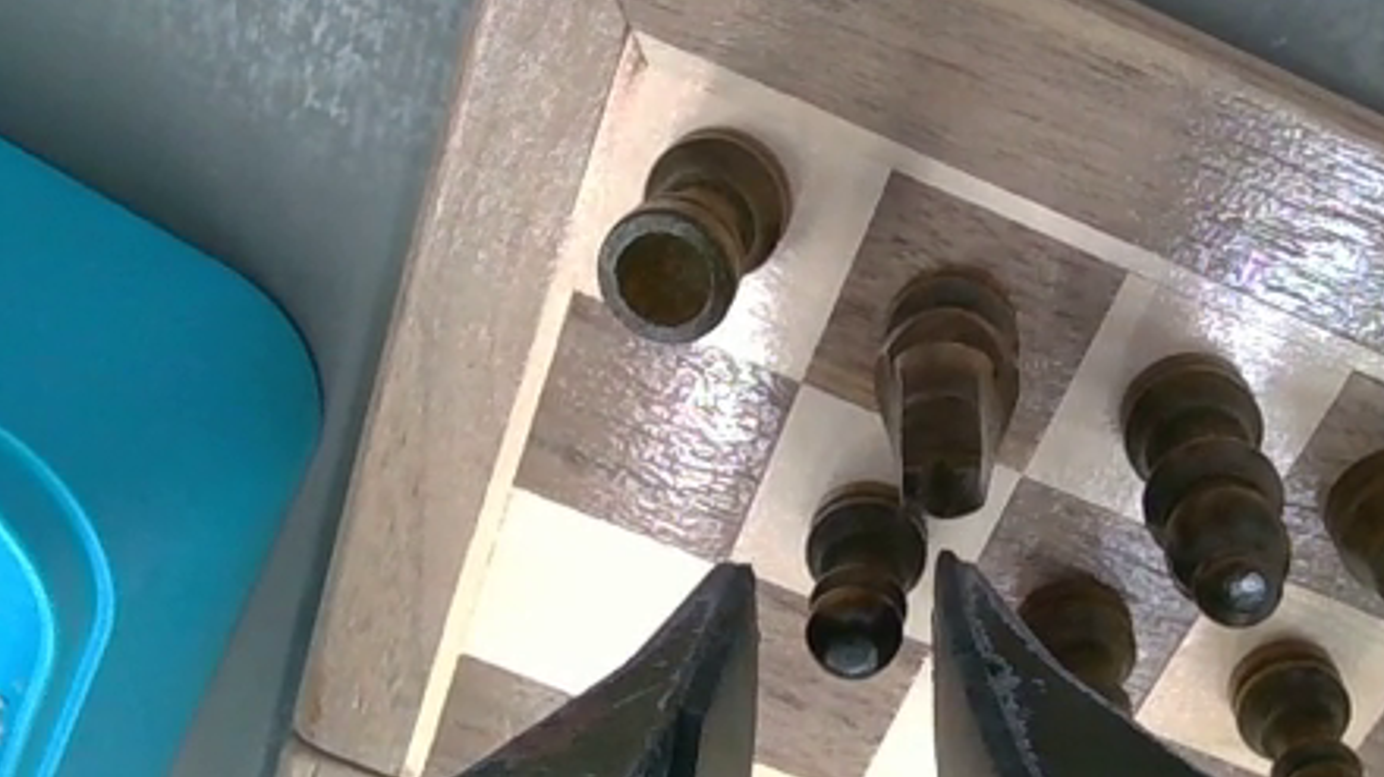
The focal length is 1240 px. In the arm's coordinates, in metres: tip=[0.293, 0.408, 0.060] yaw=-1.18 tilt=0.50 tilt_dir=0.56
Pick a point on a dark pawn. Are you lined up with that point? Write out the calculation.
Dark pawn: at (866, 539)
Spot straight below the gripper: (846, 583)
Offset right in the image ≈ 0.002 m
Offset up in the image ≈ 0.003 m
Image right, in the arm's axes = (cos(yaw), sin(yaw)) = (cos(-1.18), sin(-1.18)) = (0.381, -0.925)
Image up, in the arm's axes = (-sin(yaw), cos(yaw)) = (0.925, 0.381)
Move = offset right × image right + offset up × image up = 0.002 × (0.381, -0.925) + 0.003 × (0.925, 0.381) = (0.004, -0.001) m
Goal = tip + move = (0.293, 0.408) + (0.004, -0.001) = (0.297, 0.407) m
Length of the move = √(0.004² + (-0.001)²) = 0.004 m
Lined up (within 0.02 m)? 0.004 < 0.02, so yes
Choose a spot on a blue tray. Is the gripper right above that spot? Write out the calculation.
Blue tray: at (92, 397)
Spot straight below the gripper: (846, 583)
Offset right in the image ≈ -0.092 m
Offset up in the image ≈ 0.019 m
Image right, in the arm's axes = (cos(yaw), sin(yaw)) = (cos(-1.18), sin(-1.18)) = (0.381, -0.925)
Image up, in the arm's axes = (-sin(yaw), cos(yaw)) = (0.925, 0.381)
Move = offset right × image right + offset up × image up = -0.092 × (0.381, -0.925) + 0.019 × (0.925, 0.381) = (-0.017, 0.092) m
Goal = tip + move = (0.293, 0.408) + (-0.017, 0.092) = (0.276, 0.500) m
Length of the move = √((-0.017)² + 0.092²) = 0.094 m
Lined up (within 0.02 m)? 0.094 ≥ 0.02, so no
